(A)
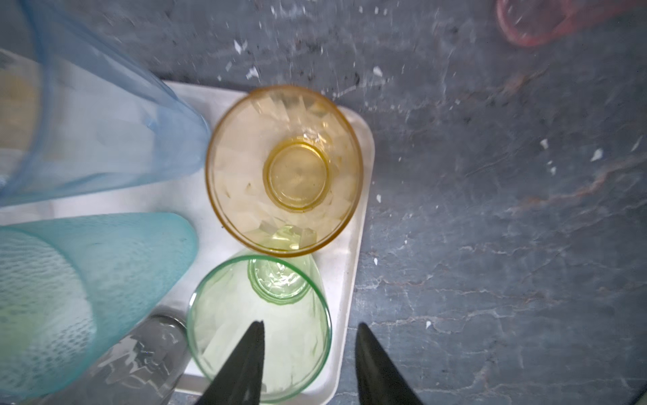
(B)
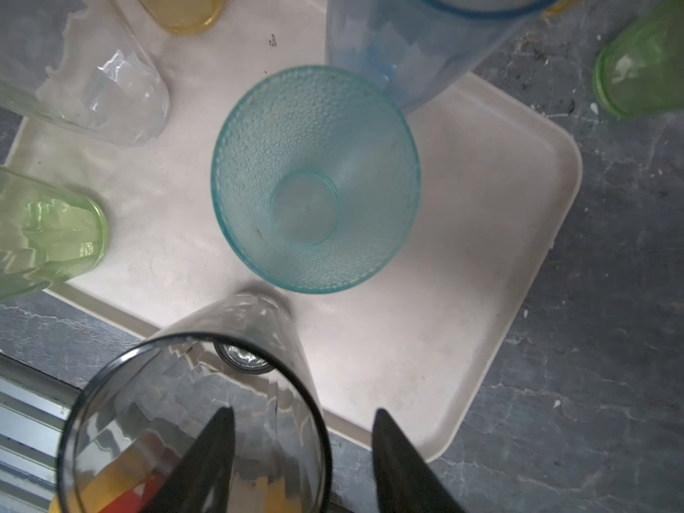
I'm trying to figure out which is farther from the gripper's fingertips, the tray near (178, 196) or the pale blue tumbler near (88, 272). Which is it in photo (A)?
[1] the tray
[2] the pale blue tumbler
[1] the tray
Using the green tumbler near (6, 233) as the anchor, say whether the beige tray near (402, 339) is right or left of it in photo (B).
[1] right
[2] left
[1] right
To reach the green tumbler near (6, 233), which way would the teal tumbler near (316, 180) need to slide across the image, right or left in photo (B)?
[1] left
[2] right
[1] left
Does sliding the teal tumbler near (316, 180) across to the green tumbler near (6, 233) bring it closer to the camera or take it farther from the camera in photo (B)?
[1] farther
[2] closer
[2] closer
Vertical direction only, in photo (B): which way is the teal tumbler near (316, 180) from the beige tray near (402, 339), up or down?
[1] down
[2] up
[2] up
